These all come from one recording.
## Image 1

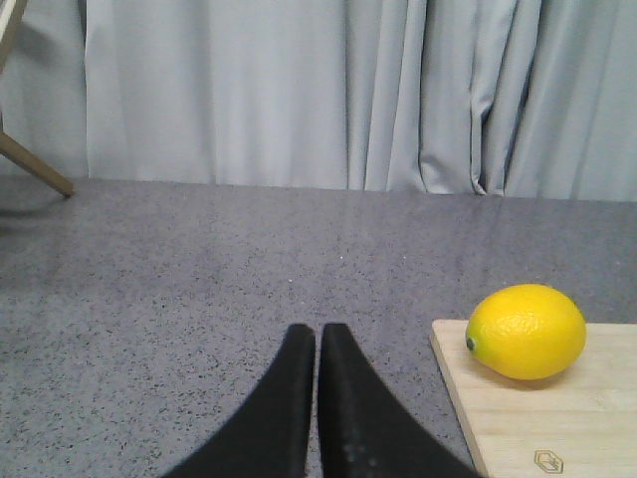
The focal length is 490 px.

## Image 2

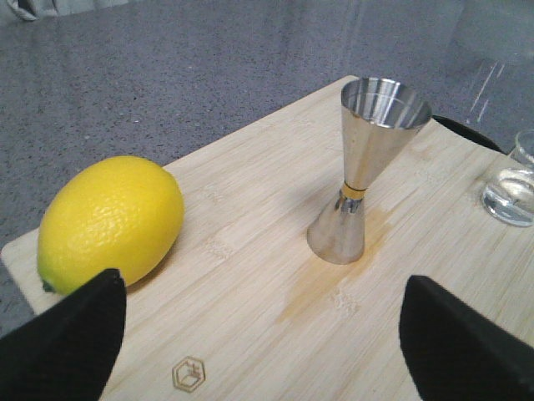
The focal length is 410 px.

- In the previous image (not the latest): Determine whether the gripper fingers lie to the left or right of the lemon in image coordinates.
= left
